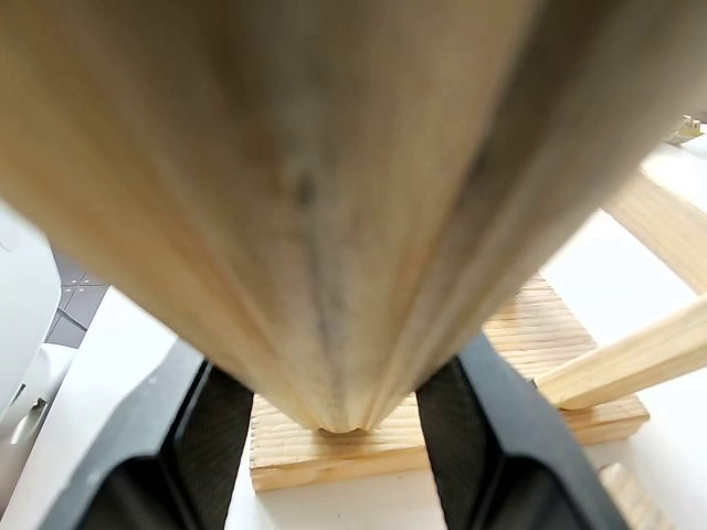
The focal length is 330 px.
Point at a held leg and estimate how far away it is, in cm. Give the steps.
Pixel: (322, 211)
Edge pixels: (23, 215), (589, 215)
Apparent size = 589 − 23 = 566 px
Actual size ≈ 7.6 cm
Depth = focal length × actual size ÷ apparent size = 330 × 7.6 ÷ 566 = 4.4 cm
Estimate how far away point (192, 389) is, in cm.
6.3
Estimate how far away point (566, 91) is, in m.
0.04
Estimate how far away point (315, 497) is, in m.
0.18
